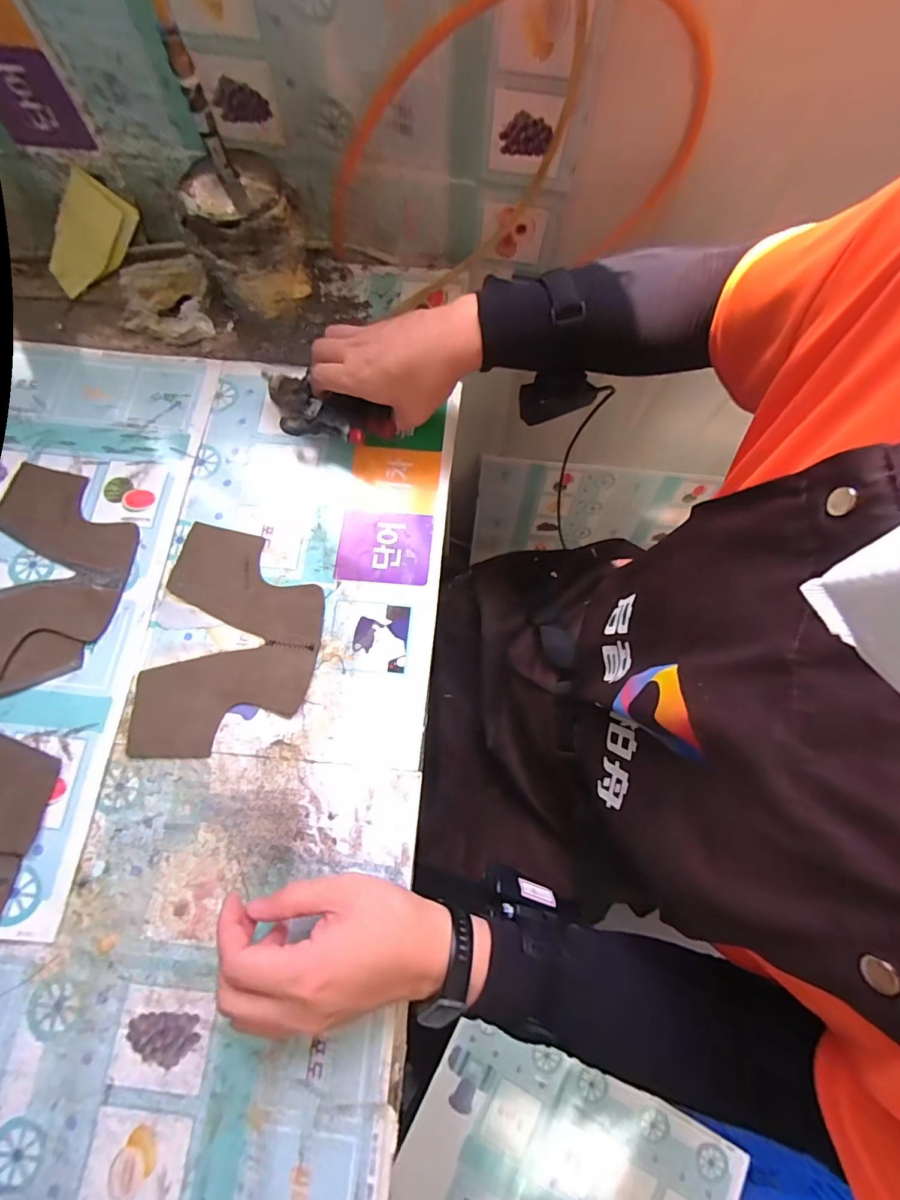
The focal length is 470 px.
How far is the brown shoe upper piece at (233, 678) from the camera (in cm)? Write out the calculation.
Opposite edges: (257, 536), (188, 759)
Real size ≈ 20.1 cm
Apparent size = √((257 - 188)² + (759 - 536)²) = 233 px
Distance = focal length × real size / apparent size = 470 × 20.1 / 233 = 40.5 cm
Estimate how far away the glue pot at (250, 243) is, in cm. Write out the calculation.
Opposite edges: (232, 151), (281, 319)
Real size ≈ 16.4 cm
Apparent size = √((281 - 232)² + (319 - 151)²) = 175 px
Distance = focal length × real size / apparent size = 470 × 16.4 / 175 = 44.0 cm
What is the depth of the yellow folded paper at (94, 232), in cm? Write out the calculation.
Opposite edges: (104, 184), (69, 298)
Real size ≈ 12.6 cm
Apparent size = √((104 - 69)² + (298 - 184)²) = 119 px
Distance = focal length × real size / apparent size = 470 × 12.6 / 119 = 49.8 cm
